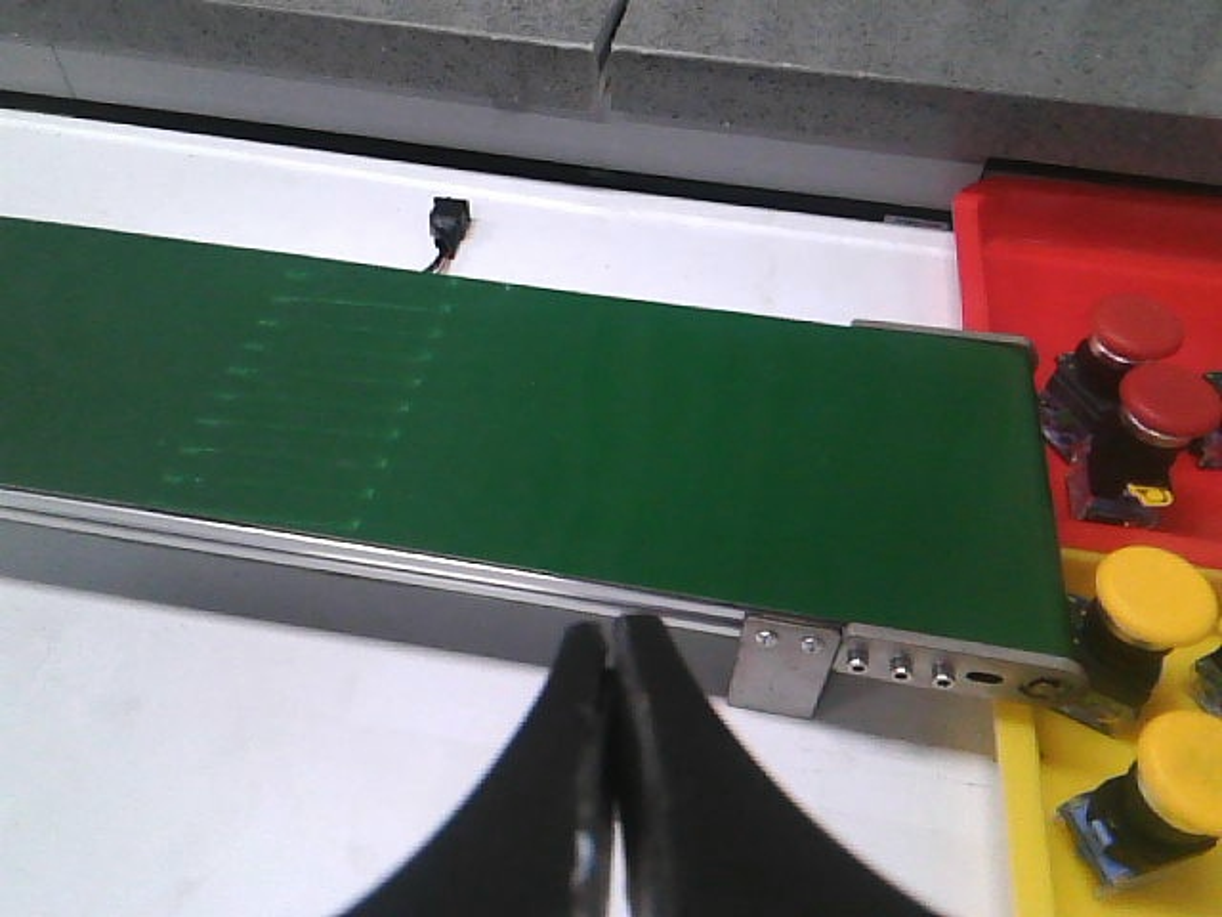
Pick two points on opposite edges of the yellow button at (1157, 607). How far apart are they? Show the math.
True size ≈ 3.6 cm
Endpoints: (1157, 549), (1157, 648)
Size in pixels = 648 − 549 = 99 px
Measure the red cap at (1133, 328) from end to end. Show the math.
True size ≈ 3.5 cm
Endpoints: (1095, 328), (1182, 328)
Size in pixels = 1182 − 1095 = 87 px
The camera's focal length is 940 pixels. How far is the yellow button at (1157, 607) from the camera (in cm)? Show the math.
Distance = focal length × true size / size in pixels = 940 × 3.6 / 99 = 34.2 cm
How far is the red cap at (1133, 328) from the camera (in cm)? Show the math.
Distance = focal length × true size / size in pixels = 940 × 3.5 / 87 = 37.8 cm
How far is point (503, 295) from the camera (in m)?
0.422
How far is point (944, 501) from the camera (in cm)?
35.3
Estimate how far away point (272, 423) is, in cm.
37.4
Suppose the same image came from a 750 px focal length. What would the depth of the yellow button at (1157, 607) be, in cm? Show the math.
Distance = focal length × true size / size in pixels = 750 × 3.6 / 99 = 27.3 cm
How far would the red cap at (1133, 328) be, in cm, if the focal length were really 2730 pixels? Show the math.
Distance = focal length × true size / size in pixels = 2730 × 3.5 / 87 = 109.8 cm
